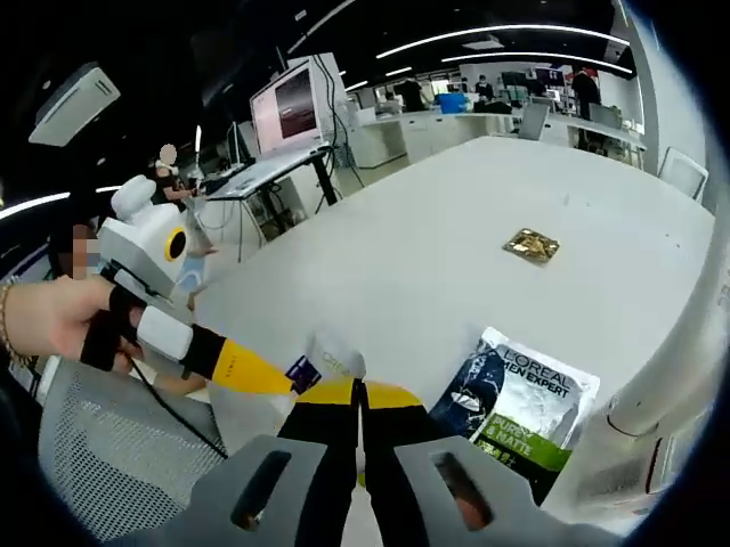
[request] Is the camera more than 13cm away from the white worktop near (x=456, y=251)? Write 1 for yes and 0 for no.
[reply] 1
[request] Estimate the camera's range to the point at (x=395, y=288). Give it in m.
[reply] 0.265
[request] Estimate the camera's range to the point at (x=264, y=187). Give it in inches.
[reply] 17.5
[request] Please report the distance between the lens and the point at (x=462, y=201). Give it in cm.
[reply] 38.7
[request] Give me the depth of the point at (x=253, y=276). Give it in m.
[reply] 0.384
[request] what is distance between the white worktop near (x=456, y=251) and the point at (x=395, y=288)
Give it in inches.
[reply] 3.8
